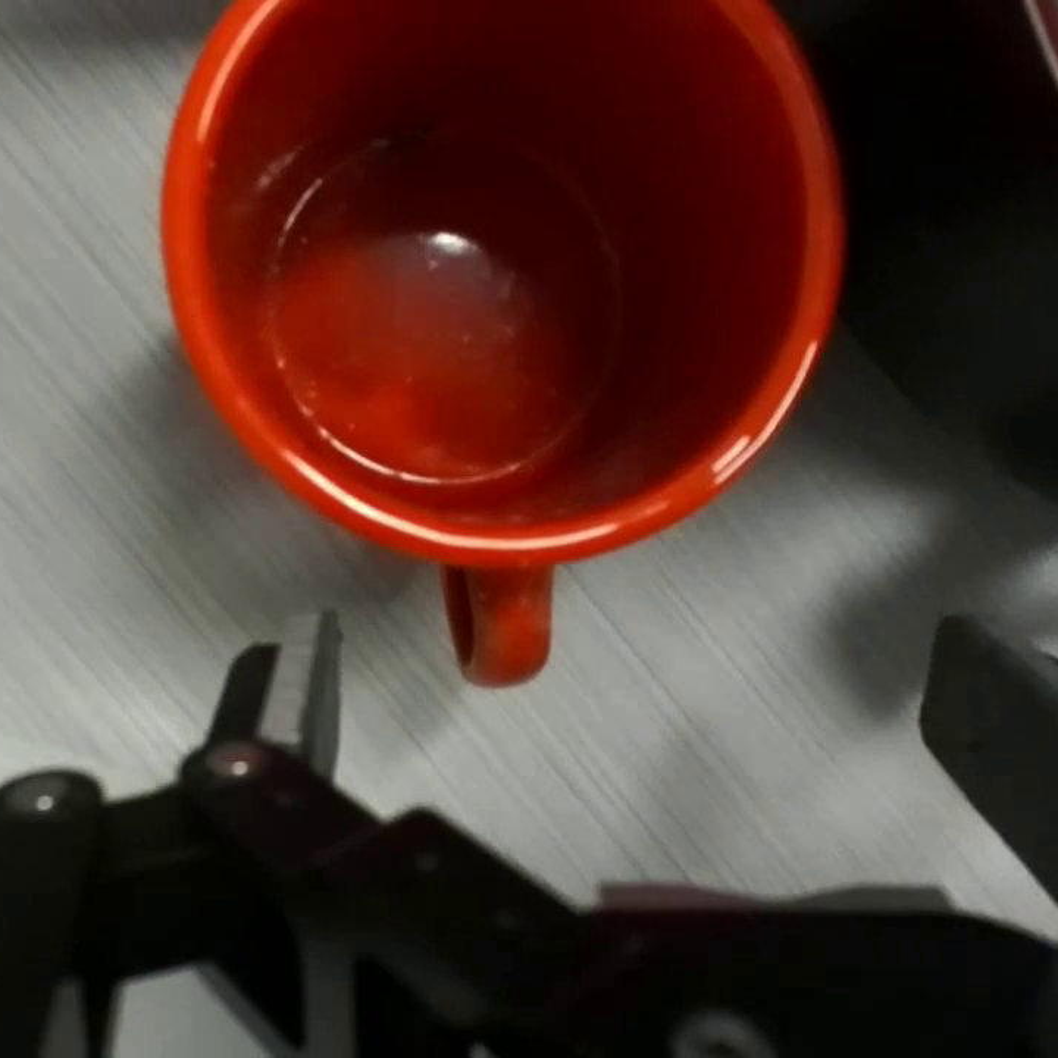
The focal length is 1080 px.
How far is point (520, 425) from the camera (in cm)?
22.9
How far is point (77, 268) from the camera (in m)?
0.222
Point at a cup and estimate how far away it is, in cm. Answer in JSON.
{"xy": [501, 225], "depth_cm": 22.6}
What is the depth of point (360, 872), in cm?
9.1
